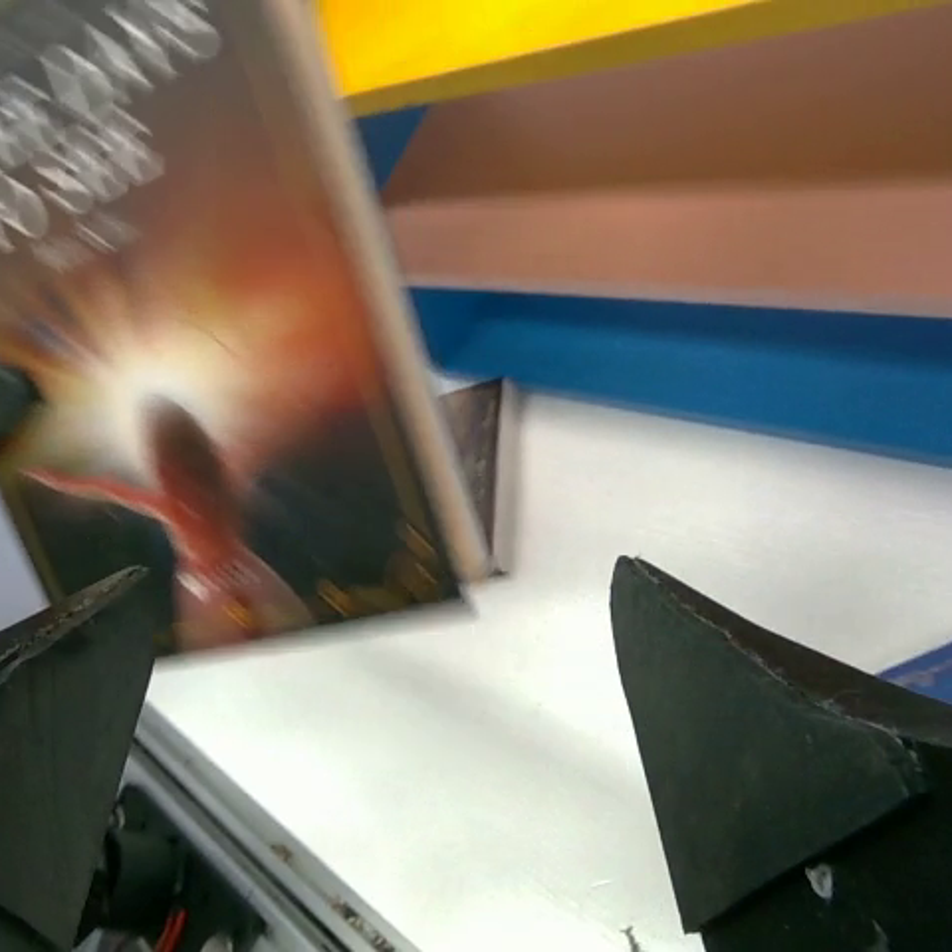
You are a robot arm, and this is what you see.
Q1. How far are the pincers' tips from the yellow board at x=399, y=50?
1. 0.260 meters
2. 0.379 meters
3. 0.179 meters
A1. 1. 0.260 meters

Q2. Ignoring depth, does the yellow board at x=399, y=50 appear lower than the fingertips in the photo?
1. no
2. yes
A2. 1. no

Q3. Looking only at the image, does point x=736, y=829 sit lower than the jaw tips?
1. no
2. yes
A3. 2. yes

